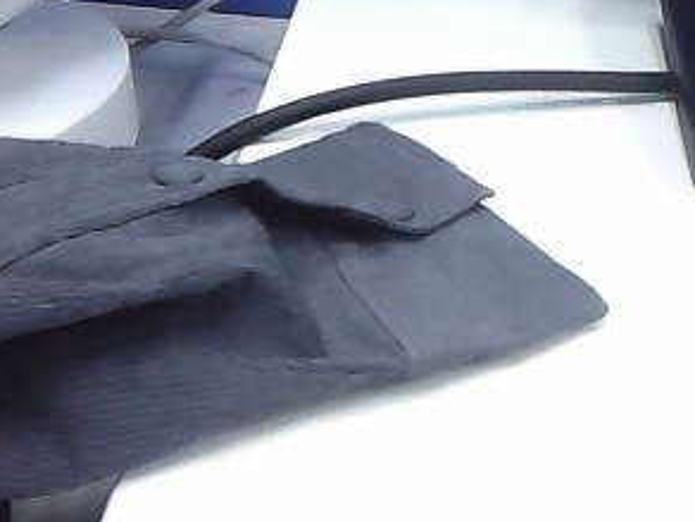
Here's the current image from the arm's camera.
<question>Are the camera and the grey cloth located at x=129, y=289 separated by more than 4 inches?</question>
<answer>Yes.</answer>
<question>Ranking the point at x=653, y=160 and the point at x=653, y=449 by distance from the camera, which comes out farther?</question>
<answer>The point at x=653, y=160.</answer>
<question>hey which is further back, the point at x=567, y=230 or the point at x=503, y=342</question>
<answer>The point at x=567, y=230.</answer>
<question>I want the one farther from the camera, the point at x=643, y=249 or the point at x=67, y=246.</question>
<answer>The point at x=643, y=249.</answer>
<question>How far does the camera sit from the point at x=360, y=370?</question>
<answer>10.1 inches.</answer>
